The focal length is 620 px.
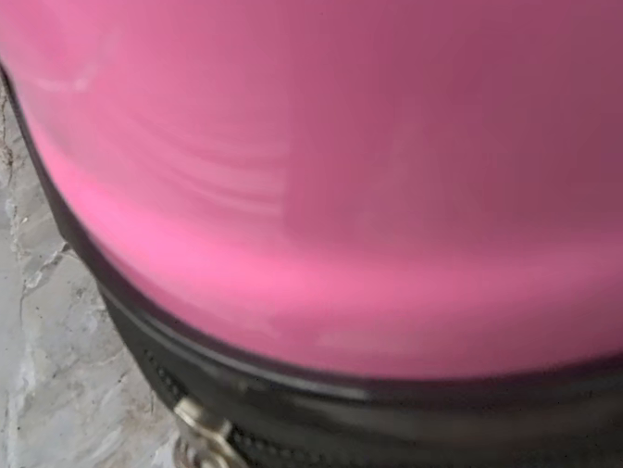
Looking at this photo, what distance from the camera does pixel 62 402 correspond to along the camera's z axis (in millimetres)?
229

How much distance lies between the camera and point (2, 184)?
30.0 cm

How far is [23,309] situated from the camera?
0.841 ft

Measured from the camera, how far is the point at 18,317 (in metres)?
0.254
